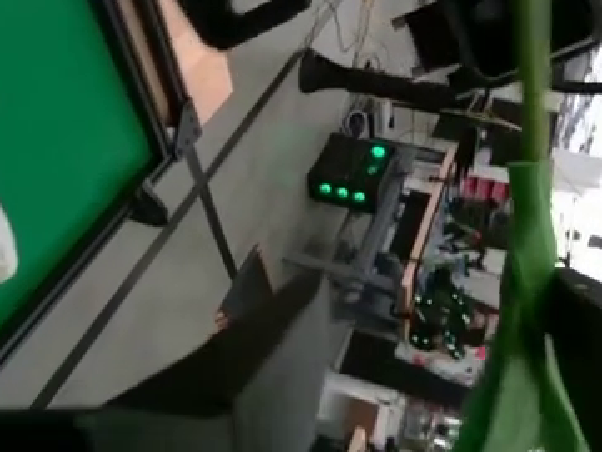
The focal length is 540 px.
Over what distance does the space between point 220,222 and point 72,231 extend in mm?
2080

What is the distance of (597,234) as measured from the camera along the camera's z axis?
4.289 meters

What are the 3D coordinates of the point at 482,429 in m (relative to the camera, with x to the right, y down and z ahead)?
(0.033, 0.037, 0.097)

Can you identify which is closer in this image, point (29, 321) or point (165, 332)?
point (29, 321)

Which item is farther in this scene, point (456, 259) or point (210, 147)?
point (456, 259)

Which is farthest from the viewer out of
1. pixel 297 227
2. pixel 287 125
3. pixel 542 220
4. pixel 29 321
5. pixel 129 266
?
pixel 297 227

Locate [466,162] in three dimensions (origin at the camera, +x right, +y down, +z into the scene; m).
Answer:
(1.245, -0.478, 3.944)

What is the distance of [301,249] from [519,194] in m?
3.663

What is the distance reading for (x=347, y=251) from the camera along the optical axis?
3984 millimetres

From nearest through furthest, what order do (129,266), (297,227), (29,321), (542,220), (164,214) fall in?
(542,220), (29,321), (164,214), (129,266), (297,227)

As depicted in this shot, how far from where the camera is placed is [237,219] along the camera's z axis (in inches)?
111.97

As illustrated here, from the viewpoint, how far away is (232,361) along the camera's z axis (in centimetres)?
7.0

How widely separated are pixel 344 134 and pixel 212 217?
1729mm

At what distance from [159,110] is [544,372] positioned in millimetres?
638

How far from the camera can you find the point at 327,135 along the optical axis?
3760mm

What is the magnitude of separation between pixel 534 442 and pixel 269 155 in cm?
292.9

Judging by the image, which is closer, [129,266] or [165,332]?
[129,266]

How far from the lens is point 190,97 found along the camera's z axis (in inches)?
28.33

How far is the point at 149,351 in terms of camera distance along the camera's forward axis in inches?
93.86

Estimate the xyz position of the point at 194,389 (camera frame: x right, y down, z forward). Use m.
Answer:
(-0.012, 0.018, 0.064)

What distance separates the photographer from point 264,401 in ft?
0.234

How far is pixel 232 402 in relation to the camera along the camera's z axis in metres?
0.061

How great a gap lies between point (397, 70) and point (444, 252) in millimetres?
2010
